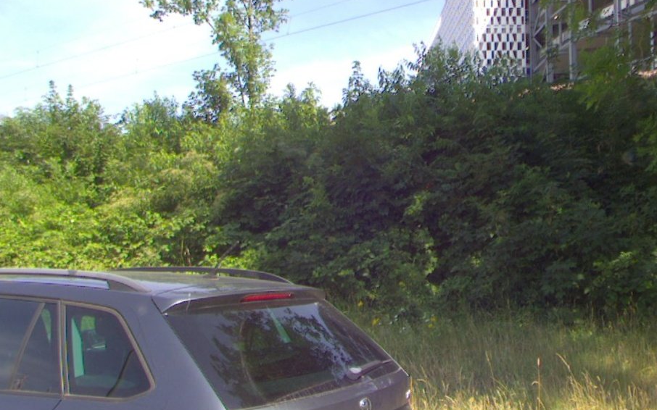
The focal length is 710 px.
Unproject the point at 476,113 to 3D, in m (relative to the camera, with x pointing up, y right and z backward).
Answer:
(1.58, 2.66, -12.85)

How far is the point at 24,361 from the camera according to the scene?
134 inches

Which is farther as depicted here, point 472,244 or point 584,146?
point 584,146

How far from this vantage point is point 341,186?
474 inches

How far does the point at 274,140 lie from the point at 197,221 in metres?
2.19

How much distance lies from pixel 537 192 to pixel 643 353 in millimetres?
3431

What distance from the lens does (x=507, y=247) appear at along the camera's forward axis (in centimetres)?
1018

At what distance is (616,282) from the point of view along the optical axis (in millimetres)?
9409

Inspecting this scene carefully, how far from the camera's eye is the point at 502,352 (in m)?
8.17

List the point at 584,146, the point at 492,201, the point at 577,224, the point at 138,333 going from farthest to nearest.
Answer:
the point at 584,146 > the point at 492,201 > the point at 577,224 > the point at 138,333

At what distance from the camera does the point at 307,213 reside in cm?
1201

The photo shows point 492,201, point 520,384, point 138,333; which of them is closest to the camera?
point 138,333

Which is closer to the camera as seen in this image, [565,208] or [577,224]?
[577,224]

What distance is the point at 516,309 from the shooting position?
392 inches

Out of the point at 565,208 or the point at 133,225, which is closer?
the point at 565,208

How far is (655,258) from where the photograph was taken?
10.5m

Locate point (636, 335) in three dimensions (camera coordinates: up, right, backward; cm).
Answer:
(-160, 393, -882)

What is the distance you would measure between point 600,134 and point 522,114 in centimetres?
182

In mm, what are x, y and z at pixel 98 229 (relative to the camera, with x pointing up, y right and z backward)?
(-580, -5351, -16872)

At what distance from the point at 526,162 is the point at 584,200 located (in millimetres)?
2660

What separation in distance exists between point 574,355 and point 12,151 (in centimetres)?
2521

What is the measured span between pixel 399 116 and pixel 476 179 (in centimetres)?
339

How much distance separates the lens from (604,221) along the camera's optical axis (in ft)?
34.2
